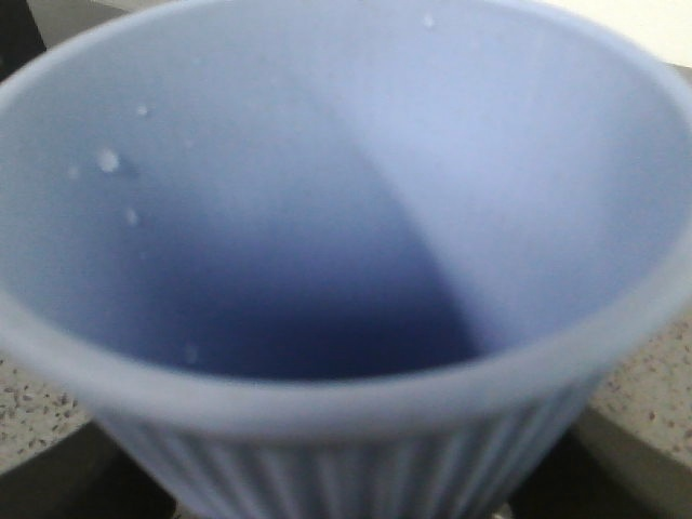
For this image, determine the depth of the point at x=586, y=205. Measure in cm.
Its depth is about 8.9 centimeters.
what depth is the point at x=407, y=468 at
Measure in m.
About 0.054 meters.
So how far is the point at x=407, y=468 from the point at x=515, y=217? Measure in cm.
The distance is about 6.5 centimeters.
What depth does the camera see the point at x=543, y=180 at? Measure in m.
I'd estimate 0.098 meters.
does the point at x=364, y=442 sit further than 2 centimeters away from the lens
yep
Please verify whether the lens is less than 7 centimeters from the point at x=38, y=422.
nope
